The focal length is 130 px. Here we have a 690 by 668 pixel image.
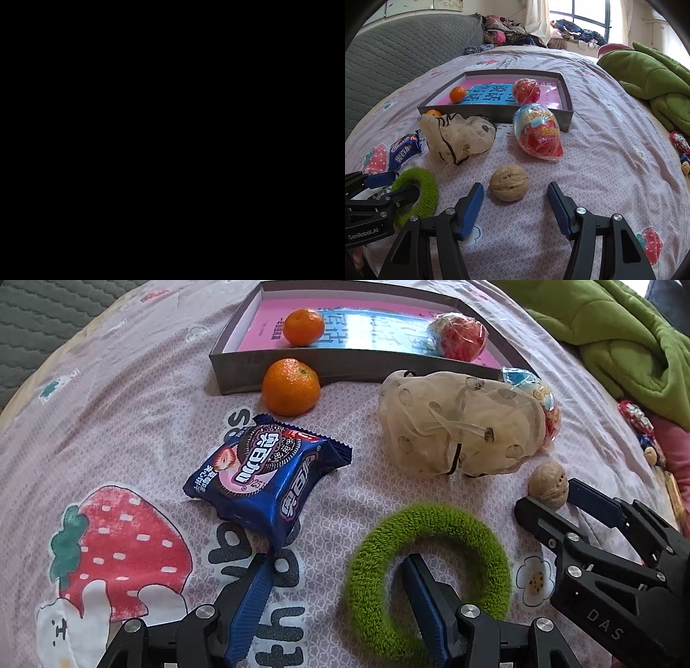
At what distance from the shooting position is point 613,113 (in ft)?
0.702

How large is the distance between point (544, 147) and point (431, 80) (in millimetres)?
568

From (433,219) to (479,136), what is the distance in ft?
0.265

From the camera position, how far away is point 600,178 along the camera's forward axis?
0.127m

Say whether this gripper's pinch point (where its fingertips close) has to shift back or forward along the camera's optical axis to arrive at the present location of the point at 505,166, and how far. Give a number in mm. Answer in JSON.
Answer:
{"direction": "back", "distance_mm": 18}

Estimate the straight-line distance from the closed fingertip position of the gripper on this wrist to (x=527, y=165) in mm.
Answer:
26

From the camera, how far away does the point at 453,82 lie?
0.313 m

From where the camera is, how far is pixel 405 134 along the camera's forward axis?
0.196 m

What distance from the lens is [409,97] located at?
32.6cm

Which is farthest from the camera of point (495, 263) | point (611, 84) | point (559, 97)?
point (611, 84)

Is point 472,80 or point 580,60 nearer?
point 472,80

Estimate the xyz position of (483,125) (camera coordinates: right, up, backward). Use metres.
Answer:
(-0.035, 0.027, -0.137)

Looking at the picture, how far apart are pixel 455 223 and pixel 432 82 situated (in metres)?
0.536

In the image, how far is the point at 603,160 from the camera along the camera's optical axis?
5.72 inches

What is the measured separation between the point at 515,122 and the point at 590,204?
118 millimetres

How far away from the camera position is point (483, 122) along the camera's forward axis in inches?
5.99

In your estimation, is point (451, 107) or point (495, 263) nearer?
point (495, 263)

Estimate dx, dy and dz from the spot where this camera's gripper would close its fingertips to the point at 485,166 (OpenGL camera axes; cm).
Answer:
(-3.5, 2.0, -0.9)

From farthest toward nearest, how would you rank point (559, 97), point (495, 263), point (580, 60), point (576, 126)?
point (580, 60)
point (559, 97)
point (576, 126)
point (495, 263)

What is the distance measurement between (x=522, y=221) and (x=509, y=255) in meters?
0.032

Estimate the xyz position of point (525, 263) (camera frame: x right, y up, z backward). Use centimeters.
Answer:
(0.7, -9.0, -7.7)

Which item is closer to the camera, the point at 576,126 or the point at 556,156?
the point at 556,156

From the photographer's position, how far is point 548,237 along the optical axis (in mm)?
91

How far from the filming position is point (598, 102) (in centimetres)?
25.5

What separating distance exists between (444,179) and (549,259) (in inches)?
5.01

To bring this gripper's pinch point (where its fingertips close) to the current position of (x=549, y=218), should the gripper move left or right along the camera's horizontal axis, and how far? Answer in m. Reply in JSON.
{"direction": "right", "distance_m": 0.028}

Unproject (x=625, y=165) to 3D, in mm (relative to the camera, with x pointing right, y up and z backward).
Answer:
(151, -21, -136)
